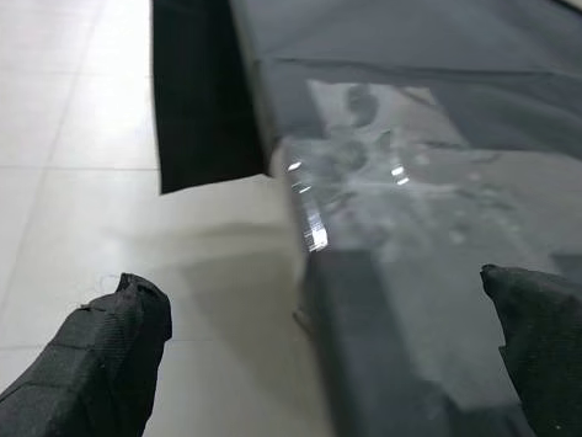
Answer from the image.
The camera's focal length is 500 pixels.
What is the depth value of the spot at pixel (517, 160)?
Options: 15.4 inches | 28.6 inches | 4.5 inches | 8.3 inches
8.3 inches

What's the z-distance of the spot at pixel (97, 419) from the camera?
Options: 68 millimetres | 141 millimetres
68 millimetres

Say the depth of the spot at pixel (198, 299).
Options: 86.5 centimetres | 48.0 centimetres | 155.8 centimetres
86.5 centimetres

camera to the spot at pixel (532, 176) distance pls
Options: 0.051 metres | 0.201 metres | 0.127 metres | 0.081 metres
0.201 metres

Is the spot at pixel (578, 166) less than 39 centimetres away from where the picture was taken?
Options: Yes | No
Yes

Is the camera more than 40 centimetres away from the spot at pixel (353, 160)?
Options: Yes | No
No

